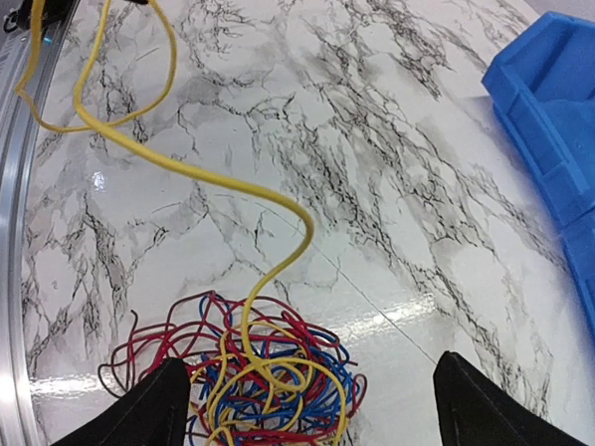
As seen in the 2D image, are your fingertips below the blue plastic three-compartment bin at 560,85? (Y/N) Y
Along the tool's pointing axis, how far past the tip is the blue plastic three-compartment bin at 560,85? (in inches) 9.8 inches
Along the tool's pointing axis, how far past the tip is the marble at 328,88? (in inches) 9.7 inches
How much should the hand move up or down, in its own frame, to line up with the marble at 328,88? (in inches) up 2.1 inches
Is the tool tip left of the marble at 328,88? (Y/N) Y
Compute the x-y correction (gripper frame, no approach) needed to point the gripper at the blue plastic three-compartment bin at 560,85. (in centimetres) right 26.9 centimetres, up 7.8 centimetres
